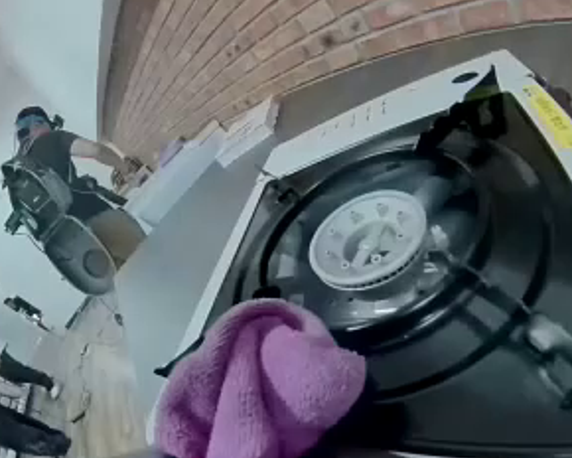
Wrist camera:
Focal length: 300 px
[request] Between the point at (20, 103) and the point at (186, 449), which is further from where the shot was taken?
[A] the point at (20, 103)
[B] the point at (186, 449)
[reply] [A] the point at (20, 103)
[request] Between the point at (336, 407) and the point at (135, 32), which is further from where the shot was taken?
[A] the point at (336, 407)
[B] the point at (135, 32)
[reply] [B] the point at (135, 32)
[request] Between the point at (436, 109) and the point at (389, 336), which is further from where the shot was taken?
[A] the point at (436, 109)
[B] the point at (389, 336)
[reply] [A] the point at (436, 109)
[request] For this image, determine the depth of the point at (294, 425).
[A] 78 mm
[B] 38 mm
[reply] [A] 78 mm
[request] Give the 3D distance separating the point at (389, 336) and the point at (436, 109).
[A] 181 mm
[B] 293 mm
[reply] [A] 181 mm
